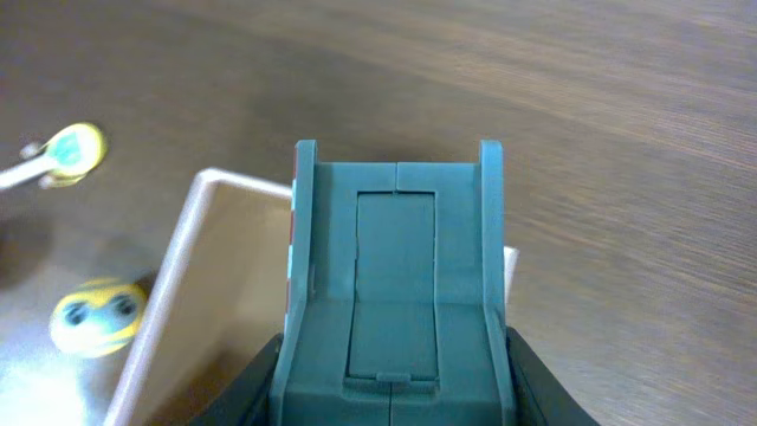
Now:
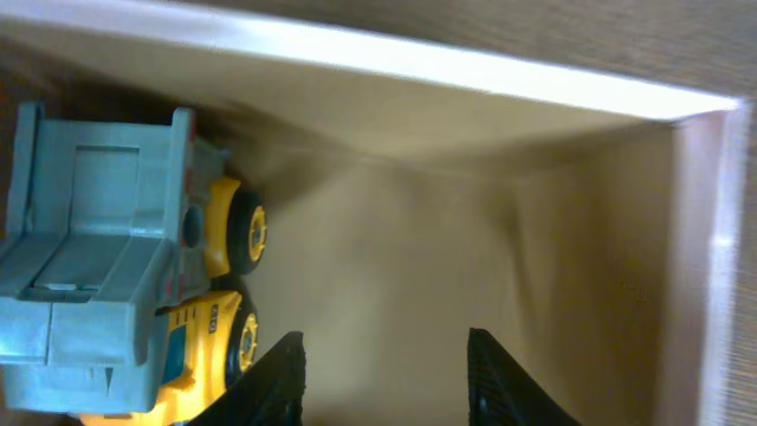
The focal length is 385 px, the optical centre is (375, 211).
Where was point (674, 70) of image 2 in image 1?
[604, 209]
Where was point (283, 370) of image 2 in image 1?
on the gripper
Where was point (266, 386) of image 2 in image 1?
on the gripper
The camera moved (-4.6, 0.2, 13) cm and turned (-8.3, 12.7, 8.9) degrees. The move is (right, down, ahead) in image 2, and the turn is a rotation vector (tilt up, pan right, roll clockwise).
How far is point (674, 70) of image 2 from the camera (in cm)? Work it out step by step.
Same point in image 1: (604, 209)
Lens distortion: small
Corrected for the turn = (604, 209) rotated by (8.3, -12.7, -8.9) degrees = (496, 129)
Shift in x = 496 - 674 = -178 px
Pixels from centre = 496 - 375 = 121 px
Depth = (focal length * move right - pixels from centre * move ahead) / shift = (385 * (-4.6) - 121 * 13) / (-178) = (-1771 - 1573) / (-178) = -3344 / (-178) = 18.8 cm
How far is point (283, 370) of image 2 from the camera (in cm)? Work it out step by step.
Same point in image 1: it moves with the camera, so can't triangulate
Depth by eye ~ 7.4 cm
